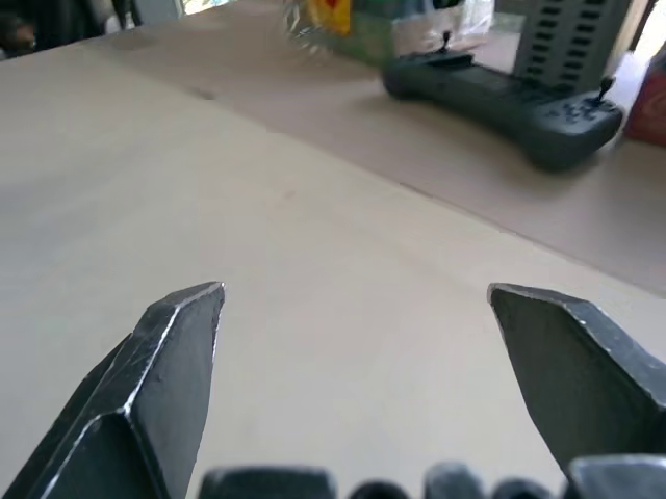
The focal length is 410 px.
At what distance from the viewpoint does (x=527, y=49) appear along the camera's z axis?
35.7 centimetres

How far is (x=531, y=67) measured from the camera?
0.361 meters

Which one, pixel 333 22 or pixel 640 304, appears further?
pixel 333 22

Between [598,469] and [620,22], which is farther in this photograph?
[620,22]

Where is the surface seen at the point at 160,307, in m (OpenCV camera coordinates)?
(-0.033, 0.011, 0.078)

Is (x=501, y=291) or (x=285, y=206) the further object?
(x=285, y=206)

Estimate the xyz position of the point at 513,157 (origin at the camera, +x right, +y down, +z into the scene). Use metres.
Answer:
(0.145, -0.073, 0.324)

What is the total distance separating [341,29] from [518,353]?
49.4cm

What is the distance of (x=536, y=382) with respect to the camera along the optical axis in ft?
0.275

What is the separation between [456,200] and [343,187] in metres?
0.081

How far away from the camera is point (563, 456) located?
0.075m

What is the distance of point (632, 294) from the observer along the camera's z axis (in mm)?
220

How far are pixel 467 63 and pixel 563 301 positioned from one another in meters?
0.390

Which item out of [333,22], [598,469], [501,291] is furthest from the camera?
[333,22]

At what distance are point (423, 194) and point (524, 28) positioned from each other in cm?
19.5

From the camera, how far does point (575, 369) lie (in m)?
0.071

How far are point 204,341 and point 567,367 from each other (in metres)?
0.073

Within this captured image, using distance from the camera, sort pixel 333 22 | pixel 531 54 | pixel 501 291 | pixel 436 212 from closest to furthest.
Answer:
pixel 501 291, pixel 436 212, pixel 531 54, pixel 333 22

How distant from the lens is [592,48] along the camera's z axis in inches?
12.66

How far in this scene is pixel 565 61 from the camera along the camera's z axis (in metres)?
0.340

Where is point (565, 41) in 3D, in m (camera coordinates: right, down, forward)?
(0.193, -0.172, 0.333)

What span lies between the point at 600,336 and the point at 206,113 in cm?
41.0

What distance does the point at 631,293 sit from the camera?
0.220m
